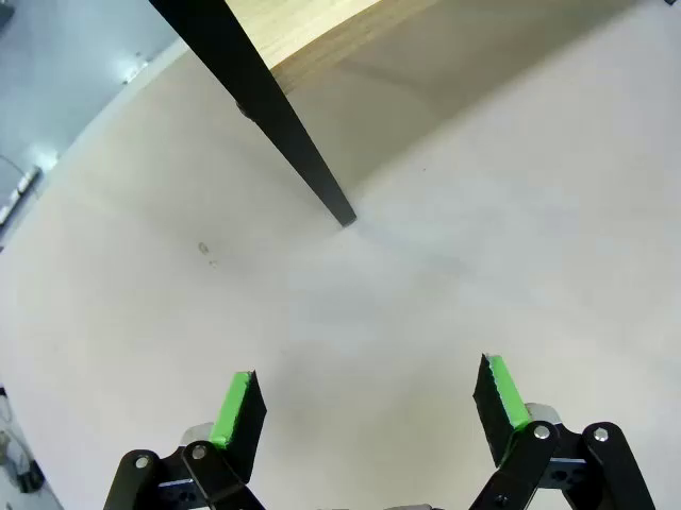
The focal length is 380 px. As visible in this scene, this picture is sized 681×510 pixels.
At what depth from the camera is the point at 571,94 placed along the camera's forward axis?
0.245 meters

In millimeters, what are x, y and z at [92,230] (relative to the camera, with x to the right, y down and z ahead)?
(-225, -39, 284)

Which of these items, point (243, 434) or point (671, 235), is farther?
point (671, 235)

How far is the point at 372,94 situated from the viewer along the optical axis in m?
0.262

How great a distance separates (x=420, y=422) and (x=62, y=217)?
35.7cm

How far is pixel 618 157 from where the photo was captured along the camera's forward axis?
23.7 centimetres

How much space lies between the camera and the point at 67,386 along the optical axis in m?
0.276

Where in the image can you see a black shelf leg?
[288, 128]

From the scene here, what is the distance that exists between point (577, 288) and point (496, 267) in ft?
0.205

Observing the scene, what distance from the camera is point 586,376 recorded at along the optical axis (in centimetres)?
22.7

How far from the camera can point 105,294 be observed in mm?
276

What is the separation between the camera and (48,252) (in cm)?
29.0

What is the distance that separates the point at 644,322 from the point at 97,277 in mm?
437

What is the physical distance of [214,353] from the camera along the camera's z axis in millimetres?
260

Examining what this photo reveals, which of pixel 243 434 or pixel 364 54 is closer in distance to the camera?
pixel 243 434

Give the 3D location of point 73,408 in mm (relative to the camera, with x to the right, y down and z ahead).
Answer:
(-250, 122, 273)

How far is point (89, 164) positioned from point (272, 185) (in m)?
0.193

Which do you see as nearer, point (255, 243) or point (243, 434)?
point (243, 434)
